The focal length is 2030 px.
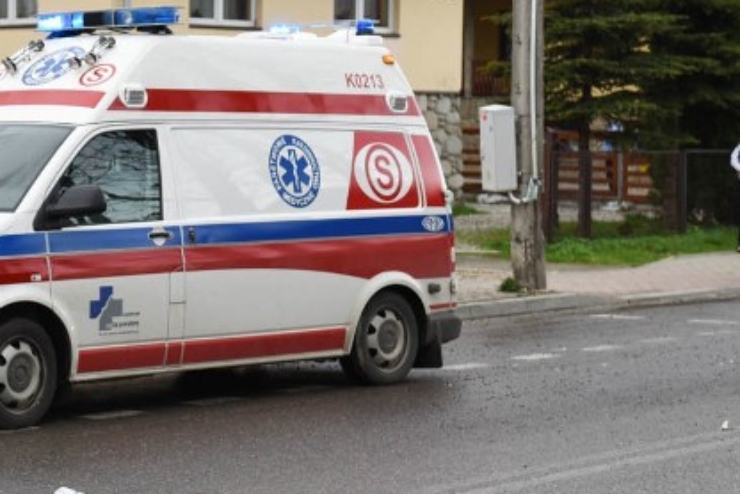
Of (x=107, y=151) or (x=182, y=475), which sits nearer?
(x=182, y=475)

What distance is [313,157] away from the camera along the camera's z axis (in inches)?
562

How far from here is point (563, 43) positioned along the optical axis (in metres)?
30.4

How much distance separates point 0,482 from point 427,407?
4.01 m

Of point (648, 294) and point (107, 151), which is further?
point (648, 294)

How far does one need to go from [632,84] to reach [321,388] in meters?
16.8

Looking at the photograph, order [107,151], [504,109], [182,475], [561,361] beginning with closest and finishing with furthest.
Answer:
[182,475], [107,151], [561,361], [504,109]

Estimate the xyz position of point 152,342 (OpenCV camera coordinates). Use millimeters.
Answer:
(-1410, 616, 13115)

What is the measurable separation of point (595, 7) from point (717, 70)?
2.03 metres

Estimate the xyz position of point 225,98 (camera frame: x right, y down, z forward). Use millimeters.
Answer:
(-982, -1007, 13787)

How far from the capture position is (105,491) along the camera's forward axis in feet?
33.3

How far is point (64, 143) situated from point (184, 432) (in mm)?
2042

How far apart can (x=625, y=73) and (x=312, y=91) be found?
1654cm

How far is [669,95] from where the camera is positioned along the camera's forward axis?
1221 inches

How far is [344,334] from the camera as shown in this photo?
14.6 m

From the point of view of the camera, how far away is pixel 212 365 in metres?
13.7

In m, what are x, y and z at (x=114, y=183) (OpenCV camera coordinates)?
(-1.64, -0.41, 13.05)

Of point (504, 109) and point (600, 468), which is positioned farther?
point (504, 109)

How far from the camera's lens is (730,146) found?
31.6 meters

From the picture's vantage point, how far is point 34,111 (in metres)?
13.3

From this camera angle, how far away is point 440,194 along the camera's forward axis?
15348 millimetres

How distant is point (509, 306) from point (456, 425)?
27.4ft

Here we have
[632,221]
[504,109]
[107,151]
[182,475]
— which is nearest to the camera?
[182,475]
